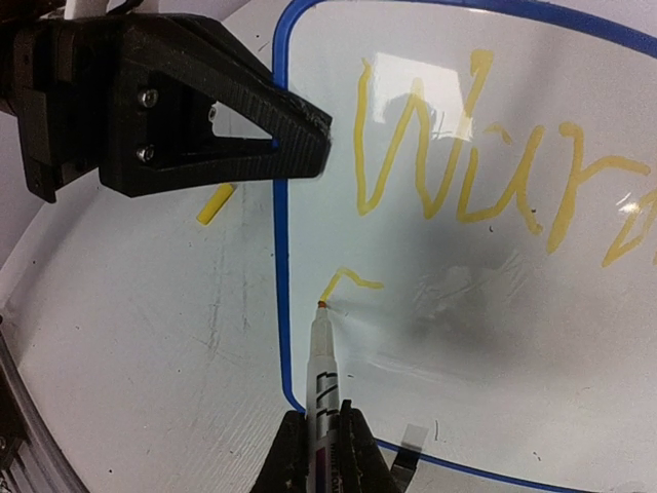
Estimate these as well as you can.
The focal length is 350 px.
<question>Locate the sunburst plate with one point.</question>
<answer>Sunburst plate not visible.</answer>
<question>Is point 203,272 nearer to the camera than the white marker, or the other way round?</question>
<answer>The white marker.</answer>
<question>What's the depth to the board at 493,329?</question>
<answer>Around 0.117 m.</answer>
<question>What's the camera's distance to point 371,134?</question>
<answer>Around 0.105 m.</answer>
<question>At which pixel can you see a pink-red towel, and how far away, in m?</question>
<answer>No pink-red towel in view.</answer>
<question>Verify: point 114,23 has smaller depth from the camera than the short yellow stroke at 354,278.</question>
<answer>Yes.</answer>
